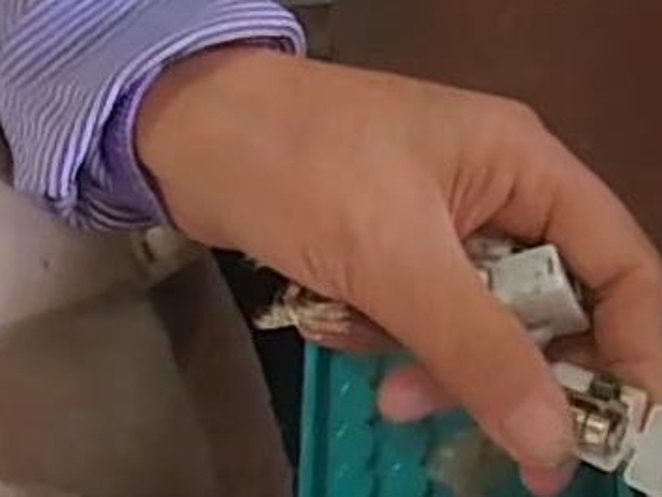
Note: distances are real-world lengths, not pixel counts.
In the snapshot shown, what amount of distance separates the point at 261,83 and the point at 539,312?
0.283ft

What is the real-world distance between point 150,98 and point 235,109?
2.2 cm

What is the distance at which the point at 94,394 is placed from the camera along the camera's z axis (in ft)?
1.147

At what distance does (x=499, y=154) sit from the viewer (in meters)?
0.251

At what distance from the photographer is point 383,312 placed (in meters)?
0.249

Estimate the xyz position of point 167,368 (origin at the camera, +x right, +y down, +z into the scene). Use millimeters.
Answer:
(-56, 41, 387)

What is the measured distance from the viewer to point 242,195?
0.826 ft

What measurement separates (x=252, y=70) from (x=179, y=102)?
0.019 m

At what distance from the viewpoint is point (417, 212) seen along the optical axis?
0.245m

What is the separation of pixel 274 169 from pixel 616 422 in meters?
0.098

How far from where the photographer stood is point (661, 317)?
255mm

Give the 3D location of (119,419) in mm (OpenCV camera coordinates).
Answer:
(-67, 54, 361)

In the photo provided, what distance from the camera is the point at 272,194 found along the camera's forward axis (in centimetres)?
24.8

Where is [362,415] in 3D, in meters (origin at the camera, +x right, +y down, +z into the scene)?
(0.010, 0.049, 0.327)

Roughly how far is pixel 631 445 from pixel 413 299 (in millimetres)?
61

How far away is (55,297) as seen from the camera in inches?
12.36

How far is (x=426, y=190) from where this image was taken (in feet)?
0.805

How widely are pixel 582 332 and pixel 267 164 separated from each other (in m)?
0.091
